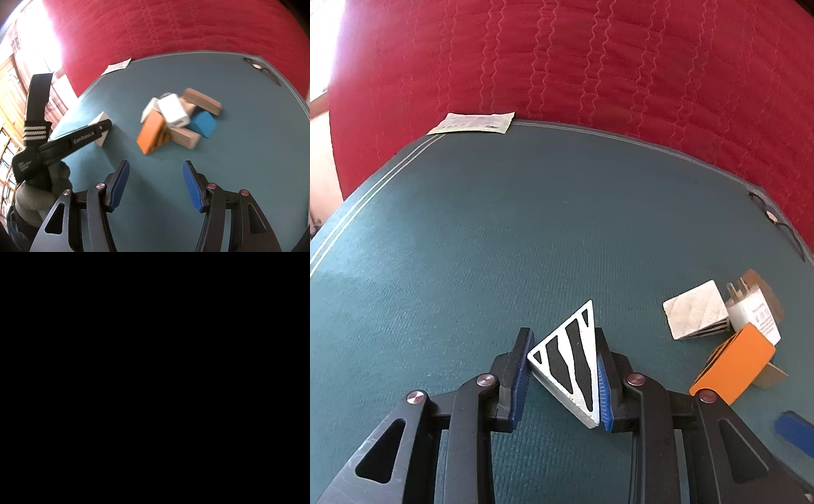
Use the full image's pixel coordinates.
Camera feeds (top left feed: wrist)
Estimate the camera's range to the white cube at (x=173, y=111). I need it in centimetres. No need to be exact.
Approx. 16 cm.
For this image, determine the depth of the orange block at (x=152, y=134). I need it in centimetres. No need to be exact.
Approx. 15 cm.
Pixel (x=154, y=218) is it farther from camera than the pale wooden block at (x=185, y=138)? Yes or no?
No.
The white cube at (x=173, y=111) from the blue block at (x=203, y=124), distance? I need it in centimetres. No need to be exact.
Approx. 5 cm.
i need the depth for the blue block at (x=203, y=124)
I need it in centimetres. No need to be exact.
Approx. 15 cm.
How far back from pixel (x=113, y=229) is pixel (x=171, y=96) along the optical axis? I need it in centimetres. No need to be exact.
Approx. 6 cm.
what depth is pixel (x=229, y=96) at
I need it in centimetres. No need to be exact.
Approx. 19 cm.
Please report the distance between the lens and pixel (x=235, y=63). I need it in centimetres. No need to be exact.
Approx. 27 cm.
